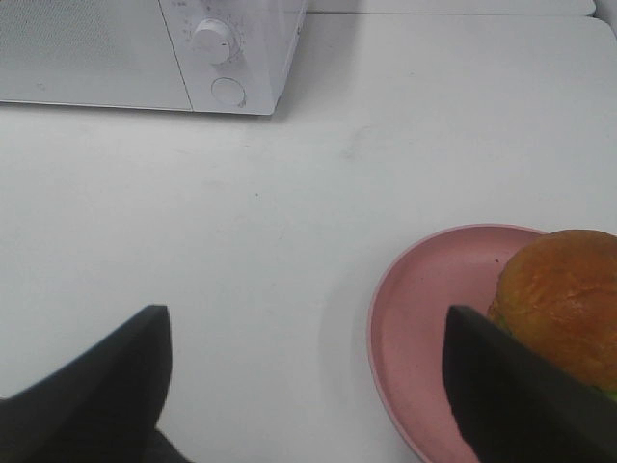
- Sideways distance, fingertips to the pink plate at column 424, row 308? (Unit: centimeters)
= right: 9.3
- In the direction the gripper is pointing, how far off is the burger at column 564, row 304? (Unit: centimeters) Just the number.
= 13.6
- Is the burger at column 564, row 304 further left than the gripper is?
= No.
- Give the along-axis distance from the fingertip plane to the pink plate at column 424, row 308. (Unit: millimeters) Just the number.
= 216
